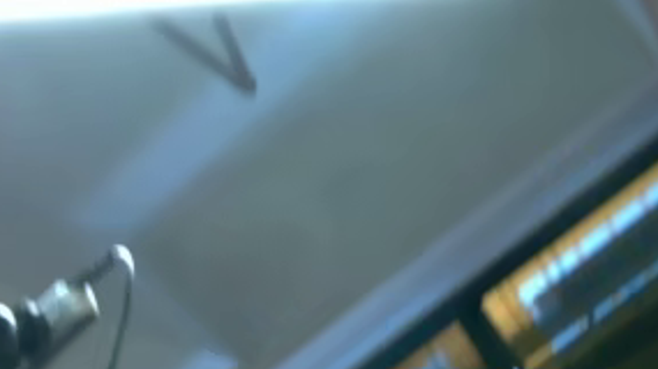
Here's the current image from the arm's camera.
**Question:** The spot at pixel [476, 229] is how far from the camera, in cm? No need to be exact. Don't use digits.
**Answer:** three hundred ten centimetres

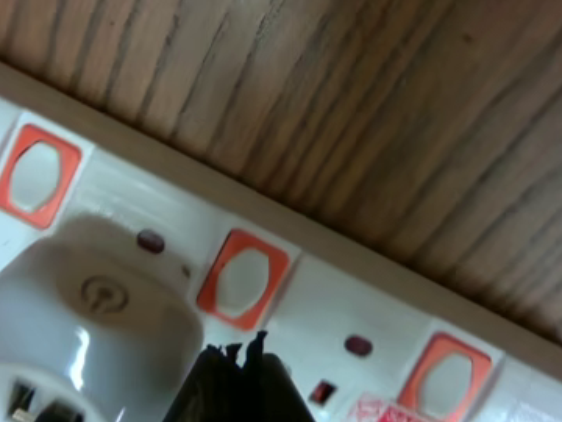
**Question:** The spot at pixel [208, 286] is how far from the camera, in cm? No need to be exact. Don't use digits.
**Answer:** twelve centimetres

